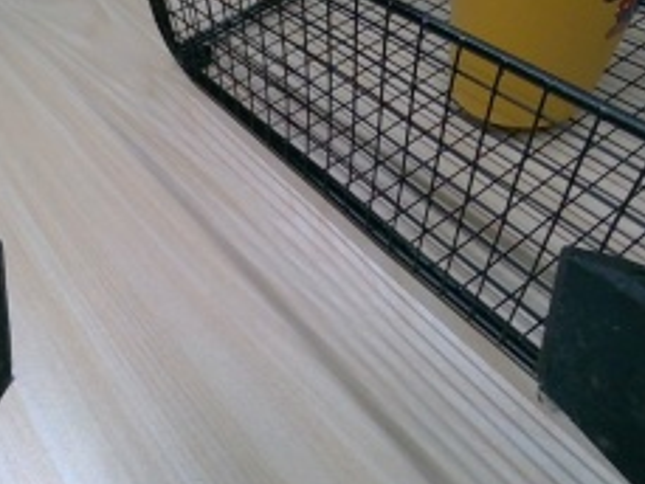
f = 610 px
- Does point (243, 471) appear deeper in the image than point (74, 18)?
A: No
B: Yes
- A: No
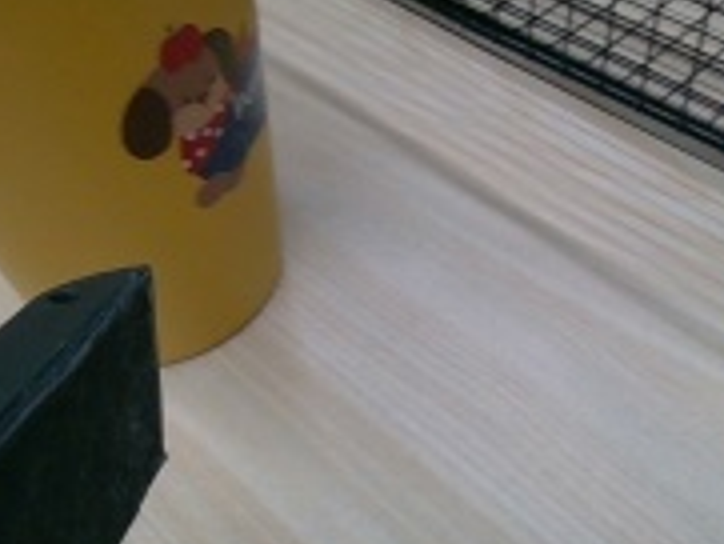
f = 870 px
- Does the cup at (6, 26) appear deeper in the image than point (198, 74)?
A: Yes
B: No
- B: No
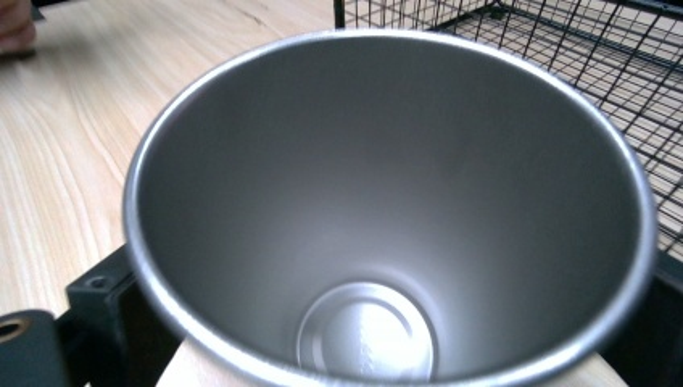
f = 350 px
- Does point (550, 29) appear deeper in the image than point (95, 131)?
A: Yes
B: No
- A: Yes
